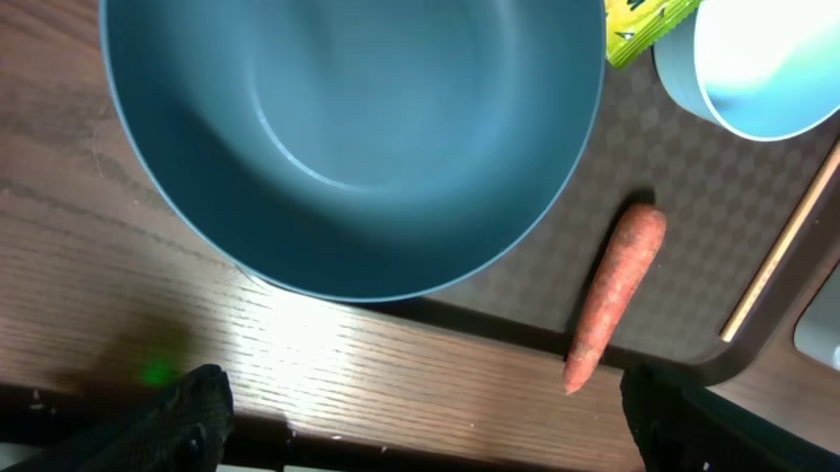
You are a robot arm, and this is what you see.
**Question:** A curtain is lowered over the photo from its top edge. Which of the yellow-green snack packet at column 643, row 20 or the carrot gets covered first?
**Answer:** the yellow-green snack packet

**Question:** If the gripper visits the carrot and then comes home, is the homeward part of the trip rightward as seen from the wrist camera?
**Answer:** no

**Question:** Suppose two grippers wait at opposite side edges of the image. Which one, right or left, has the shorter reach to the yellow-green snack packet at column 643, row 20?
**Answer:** right

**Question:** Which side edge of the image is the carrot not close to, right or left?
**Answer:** left

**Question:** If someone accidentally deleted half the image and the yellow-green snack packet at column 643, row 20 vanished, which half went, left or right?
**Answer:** right

